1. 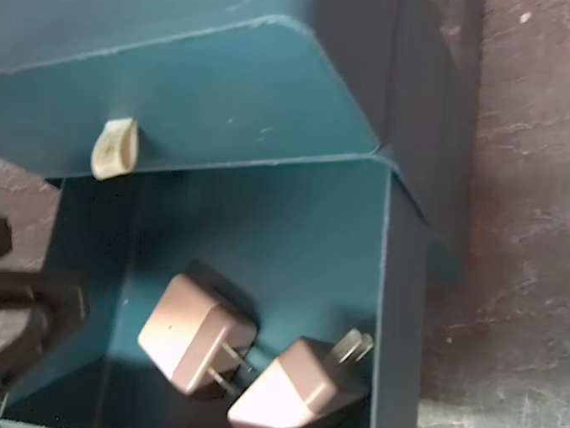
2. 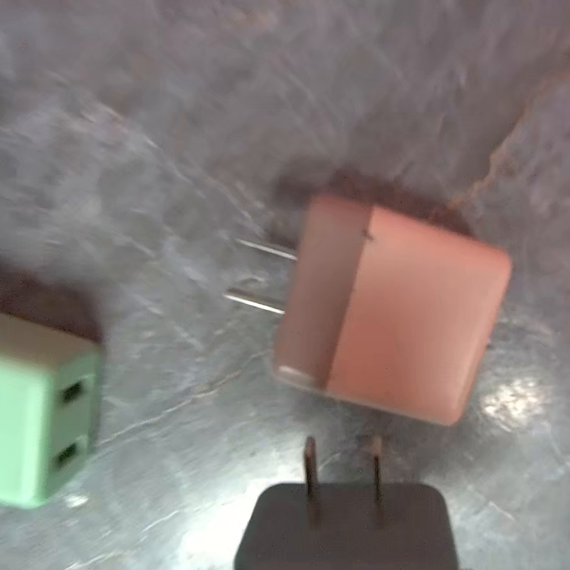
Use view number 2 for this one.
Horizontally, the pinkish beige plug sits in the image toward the right.
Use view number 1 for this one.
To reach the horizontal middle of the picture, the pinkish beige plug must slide right.
